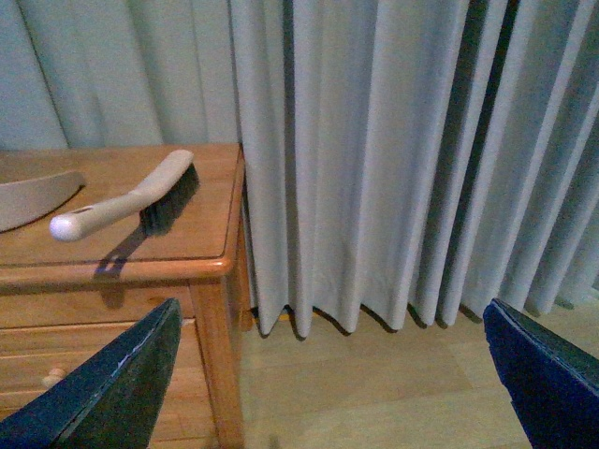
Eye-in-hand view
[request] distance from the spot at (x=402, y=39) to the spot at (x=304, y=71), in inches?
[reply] 7.3 in
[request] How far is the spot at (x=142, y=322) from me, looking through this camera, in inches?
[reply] 3.5 in
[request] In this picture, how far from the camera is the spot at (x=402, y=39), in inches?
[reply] 25.6 in
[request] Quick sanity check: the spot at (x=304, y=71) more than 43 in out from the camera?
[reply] No
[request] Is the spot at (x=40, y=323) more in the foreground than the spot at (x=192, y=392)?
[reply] Yes
